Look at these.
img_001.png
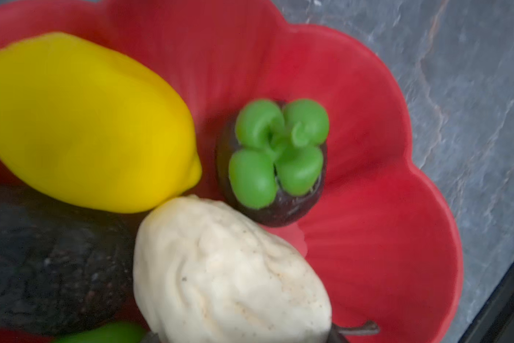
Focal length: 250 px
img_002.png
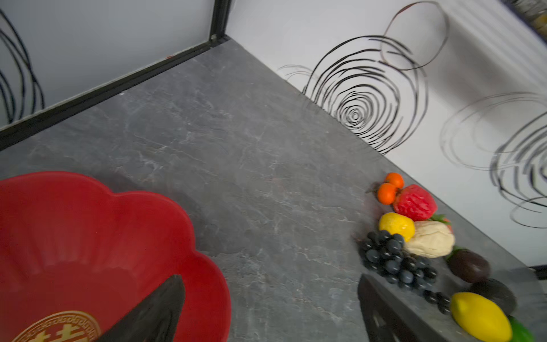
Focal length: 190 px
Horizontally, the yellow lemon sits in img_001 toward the left.
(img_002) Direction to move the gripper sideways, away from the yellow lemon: left.
